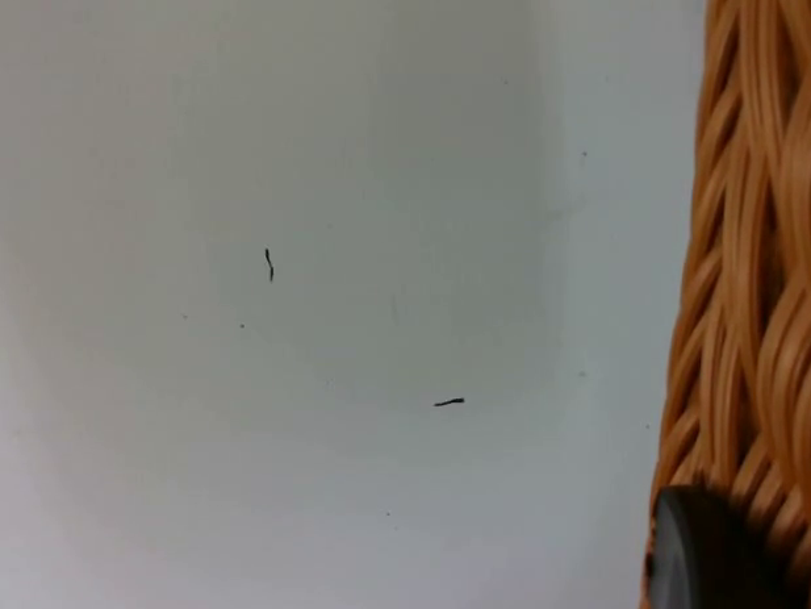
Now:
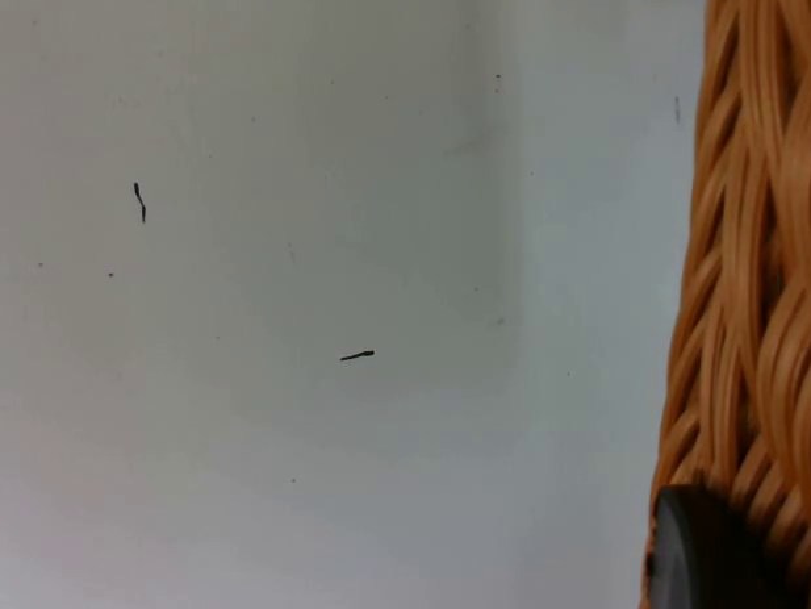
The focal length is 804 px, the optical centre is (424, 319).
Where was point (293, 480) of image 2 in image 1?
[388, 513]
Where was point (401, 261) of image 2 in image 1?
[490, 318]
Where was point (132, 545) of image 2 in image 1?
[248, 564]
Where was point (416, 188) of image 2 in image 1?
[504, 254]
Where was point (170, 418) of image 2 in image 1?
[285, 453]
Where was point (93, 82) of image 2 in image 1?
[236, 165]
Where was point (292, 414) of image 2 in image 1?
[389, 453]
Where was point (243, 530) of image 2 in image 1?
[343, 556]
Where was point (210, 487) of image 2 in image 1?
[316, 515]
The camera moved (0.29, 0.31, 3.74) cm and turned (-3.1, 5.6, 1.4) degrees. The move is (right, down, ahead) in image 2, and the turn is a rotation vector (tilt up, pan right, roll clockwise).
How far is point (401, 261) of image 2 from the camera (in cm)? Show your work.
Match in image 1: (490, 318)
Lens distortion: small
Corrected for the turn = (490, 318) rotated by (3.1, -5.6, -1.4) degrees = (411, 274)
Shift in y = 274 − 261 = 13 px
Pixels from centre = 274 − 319 = -45 px
Depth = (focal length × move down − pixels from centre × move ahead) / shift = (804 × 0.31 − (-45) × 3.74) / 13 = (249.24 − (-168.3)) / 13 = 417.54 / 13 = 32.1 cm
